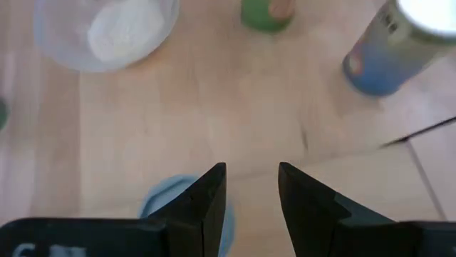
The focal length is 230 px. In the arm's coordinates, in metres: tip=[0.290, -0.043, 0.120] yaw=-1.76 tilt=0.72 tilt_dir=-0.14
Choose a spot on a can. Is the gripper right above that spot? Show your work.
Can: at (407, 38)
Going straight down, the gripper lands at: (247, 197)
Error right in the image: about 0.123 m
Error up in the image: about 0.106 m
Image right, in the arm's axes = (cos(yaw), sin(yaw)) = (cos(-1.76), sin(-1.76)) = (-0.188, -0.982)
Image up, in the arm's axes = (-sin(yaw), cos(yaw)) = (0.982, -0.188)
Move = error right * image right + error up * image up = 0.123 * (-0.188, -0.982) + 0.106 * (0.982, -0.188) = (0.081, -0.141) m
Goal = tip + move = (0.290, -0.043) + (0.081, -0.141) = (0.371, -0.184) m
Length of the move = sqrt(0.081^2 + (-0.141)^2) = 0.163 m
Lined up (within 0.02 m)? 0.163 >= 0.02, so no
